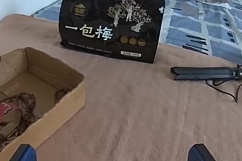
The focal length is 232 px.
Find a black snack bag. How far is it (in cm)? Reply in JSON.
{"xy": [113, 25], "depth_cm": 50.9}
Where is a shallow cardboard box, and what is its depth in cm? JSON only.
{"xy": [57, 111], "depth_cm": 32.8}
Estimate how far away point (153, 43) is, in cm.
50.5
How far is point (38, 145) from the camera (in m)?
0.328
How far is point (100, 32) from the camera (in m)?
0.517
